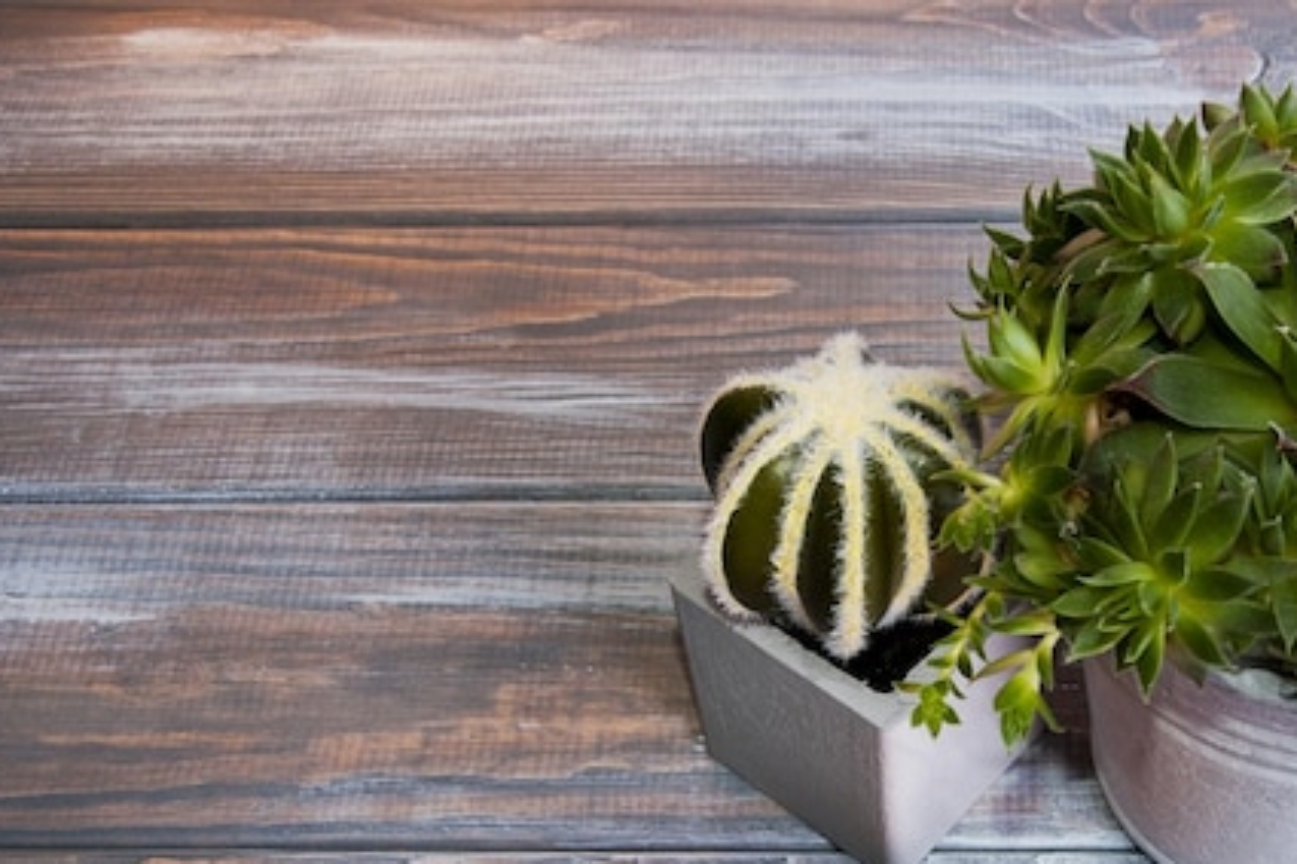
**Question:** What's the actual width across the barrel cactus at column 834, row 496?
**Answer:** Close to 6.6 cm.

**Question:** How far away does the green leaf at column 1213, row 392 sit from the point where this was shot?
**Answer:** About 64.5 cm from the camera.

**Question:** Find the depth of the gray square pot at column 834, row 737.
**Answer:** Roughly 71.6 cm.

